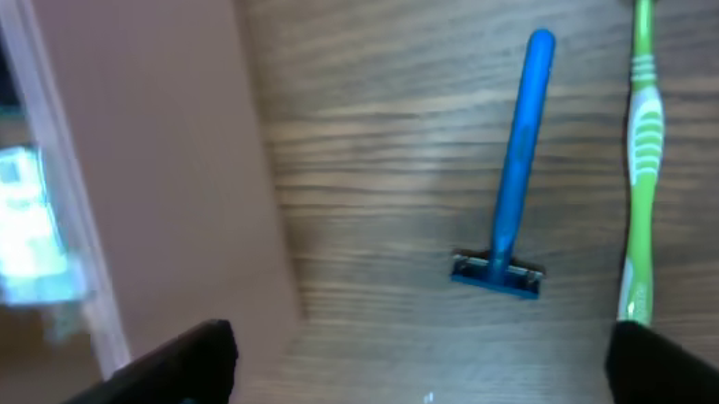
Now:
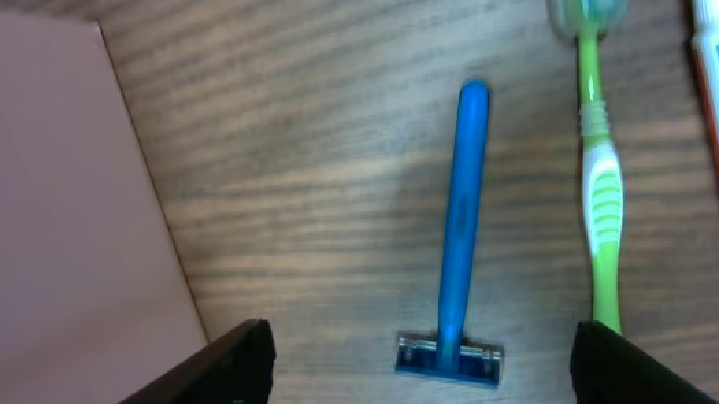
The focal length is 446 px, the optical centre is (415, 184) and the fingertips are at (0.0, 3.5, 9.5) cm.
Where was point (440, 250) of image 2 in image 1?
[498, 178]
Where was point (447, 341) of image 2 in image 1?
[496, 260]
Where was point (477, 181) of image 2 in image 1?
[537, 117]
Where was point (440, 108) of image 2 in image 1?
[509, 54]
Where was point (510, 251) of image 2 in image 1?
[559, 183]
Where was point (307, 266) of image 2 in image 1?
[381, 185]
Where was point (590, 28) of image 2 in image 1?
out of view
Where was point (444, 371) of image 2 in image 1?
[491, 286]
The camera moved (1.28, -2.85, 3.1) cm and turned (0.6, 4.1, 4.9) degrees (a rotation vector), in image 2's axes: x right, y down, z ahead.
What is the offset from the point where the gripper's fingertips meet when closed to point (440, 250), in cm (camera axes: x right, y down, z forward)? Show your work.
Match in image 1: (498, 178)
Lens distortion: small
Without the rotation = (498, 178) rotated by (-0.6, -4.1, -4.9) degrees = (465, 177)
Parallax in y = 177 - 250 = -73 px
Pixels from centre = 177 - 184 = -7 px
Depth = (focal length × move down - pixels from centre × move ahead) / parallax = (446 × (-2.85) - (-7) × 3.1) / (-73) = (-1271.1 - (-21.7)) / (-73) = -1249.4 / (-73) = 17.1 cm
Right of the camera = (x - centre x) × depth / focal length = (440 - 415) × 17.1 / 446 = 1.0 cm
Down from the camera = (y - centre y) × depth / focal length = (250 - 184) × 17.1 / 446 = 2.5 cm
From the fingertips = (right, down, depth) - fingertips = (1.0, 2.5, 17.1) - (0.0, 3.5, 9.5) = (1.0, -1.0, 7.6) cm
Between the fingers? no
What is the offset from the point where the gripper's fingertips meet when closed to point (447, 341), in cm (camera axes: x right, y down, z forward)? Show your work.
Match in image 1: (496, 260)
Lens distortion: small
Without the rotation = (496, 260) rotated by (-0.6, -4.1, -4.9) degrees = (470, 258)
Parallax in y = 258 - 341 = -83 px
Pixels from centre = 258 - 184 = 74 px
Depth = (focal length × move down - pixels from centre × move ahead) / parallax = (446 × (-2.85) - 74 × 3.1) / (-83) = (-1271.1 - 229.4) / (-83) = -1500.5 / (-83) = 18.1 cm
Right of the camera = (x - centre x) × depth / focal length = (447 - 415) × 18.1 / 446 = 1.3 cm
Down from the camera = (y - centre y) × depth / focal length = (341 - 184) × 18.1 / 446 = 6.4 cm
From the fingertips = (right, down, depth) - fingertips = (1.3, 6.4, 18.1) - (0.0, 3.5, 9.5) = (1.3, 2.9, 8.6) cm
Between the fingers? no
